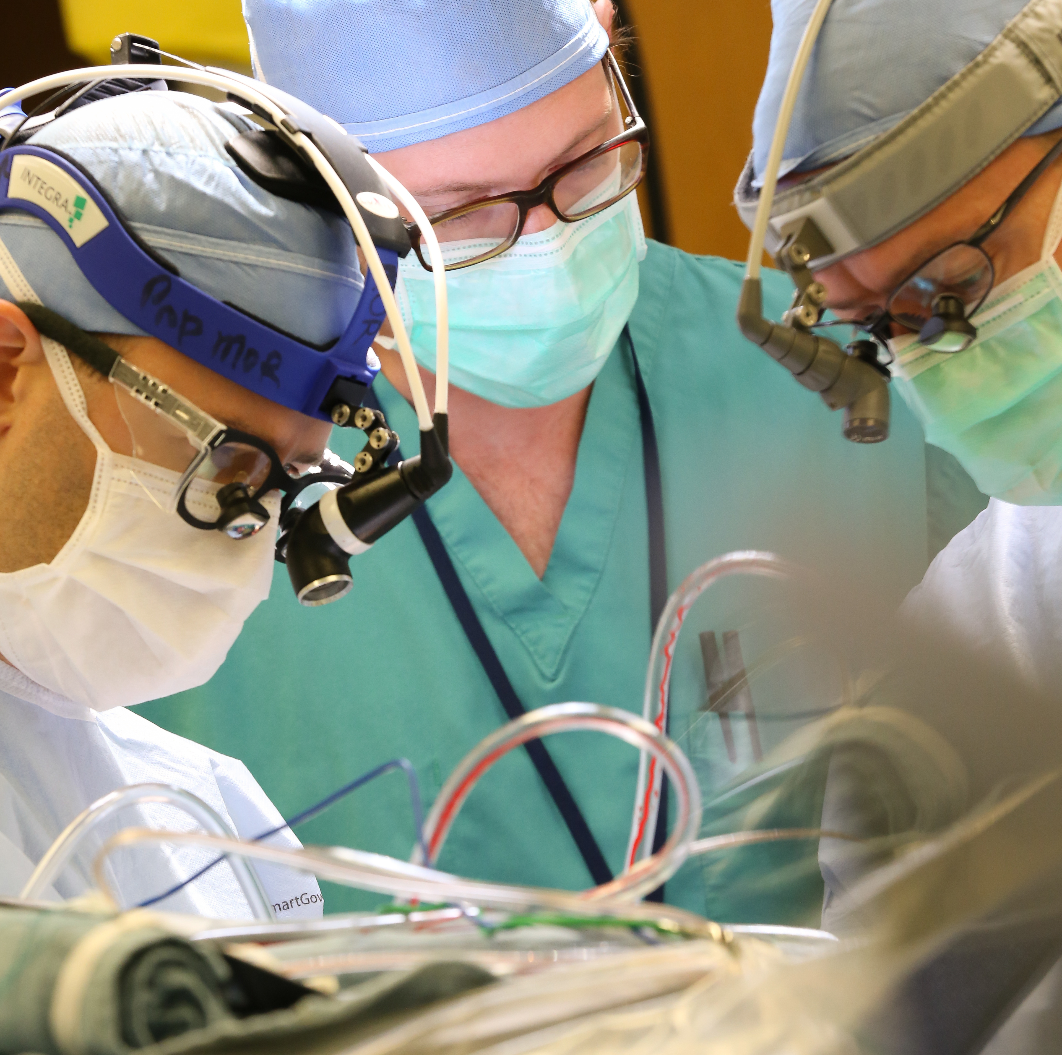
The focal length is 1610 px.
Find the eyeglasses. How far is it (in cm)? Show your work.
Location: (192, 444)
Edges: (23, 307), (281, 511)
Span in the image = sqrt((281 - 23)**2 + (511 - 307)**2) = 329 px
Real span ~ 14.2 cm
Distance from the camera = focal length * real span / span in the image = 1610 * 14.2 / 329 = 69.5 cm
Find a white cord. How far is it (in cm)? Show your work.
Location: (380, 280)
Edges: (299, 132), (431, 429)
Span in the image = sqrt((431 - 299)**2 + (429 - 132)**2) = 325 px
Real span ~ 13.8 cm
Distance from the camera = focal length * real span / span in the image = 1610 * 13.8 / 325 = 68.4 cm
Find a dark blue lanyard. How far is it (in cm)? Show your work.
Location: (493, 658)
Edges: (590, 875), (624, 327)
Span in the image = sqrt((624 - 590)**2 + (875 - 327)**2) = 549 px
Real span ~ 33.1 cm
Distance from the camera = focal length * real span / span in the image = 1610 * 33.1 / 549 = 97.1 cm
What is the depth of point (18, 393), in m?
0.693
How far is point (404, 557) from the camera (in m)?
0.989
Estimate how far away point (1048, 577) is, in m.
0.891
